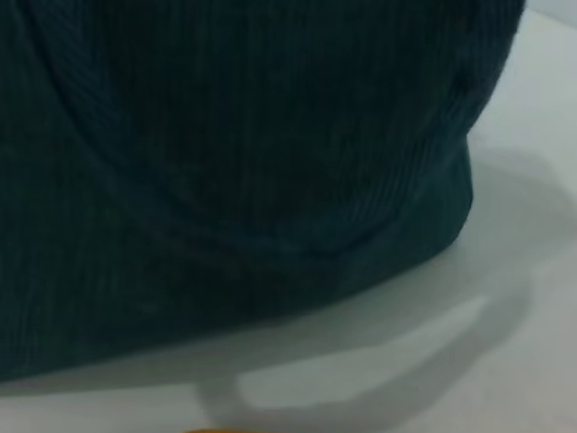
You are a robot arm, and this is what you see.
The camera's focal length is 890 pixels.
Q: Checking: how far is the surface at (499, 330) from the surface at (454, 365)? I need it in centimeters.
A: 2.7
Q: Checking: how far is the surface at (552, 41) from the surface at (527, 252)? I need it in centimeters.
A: 22.0
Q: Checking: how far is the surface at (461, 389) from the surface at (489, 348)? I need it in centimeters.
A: 2.4
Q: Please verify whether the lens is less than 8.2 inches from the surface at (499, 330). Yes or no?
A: No
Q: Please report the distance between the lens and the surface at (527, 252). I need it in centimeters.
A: 37.0
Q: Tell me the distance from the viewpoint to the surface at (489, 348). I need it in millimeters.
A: 323
